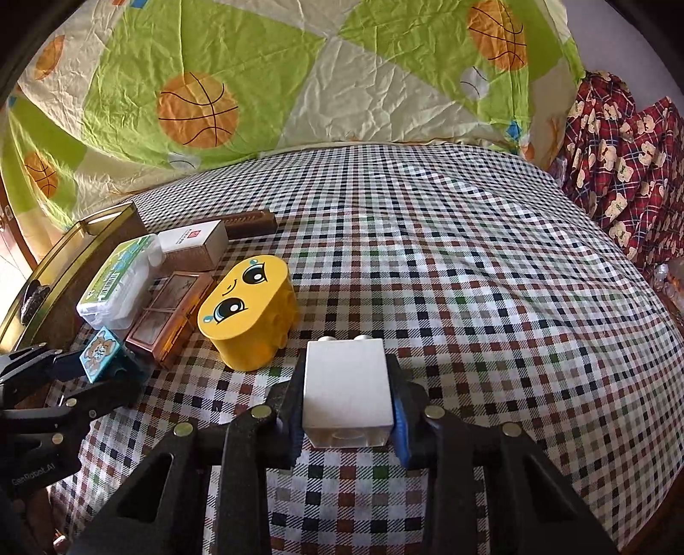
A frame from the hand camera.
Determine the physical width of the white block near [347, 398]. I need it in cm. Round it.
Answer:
3 cm wide.
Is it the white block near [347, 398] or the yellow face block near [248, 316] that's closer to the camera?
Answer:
The white block is closest.
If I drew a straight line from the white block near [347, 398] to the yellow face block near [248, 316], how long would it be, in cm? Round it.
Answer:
About 6 cm.
